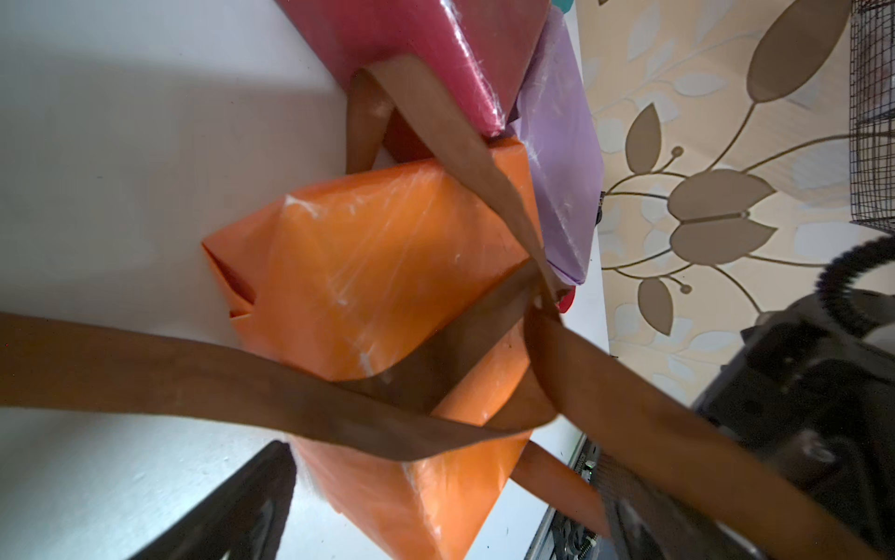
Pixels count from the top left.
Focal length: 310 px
which direction should the robot hand go, and how much, to face the lilac box located at (561,169) straight on
Answer in inches. A rough figure will do. Tell me briefly.
=> Adjust 3 inches right and 2 inches up.
Would a move to the left bring the gripper in line with the orange gift box located at (362,270)? Write 1 for yes and 0 for no.
=> 1
Compute the distance along the gripper's forward axis from the finger tips to the lilac box located at (561,169). Answer in inches. A rough figure will do. Tell me briefly.
=> Around 6 inches forward.
In the wrist cam, what up/down offset separates the end effector's pointing axis from the orange gift box located at (362,270), in inches? A rough figure will do. Tell me briefly.
=> 2 inches up.
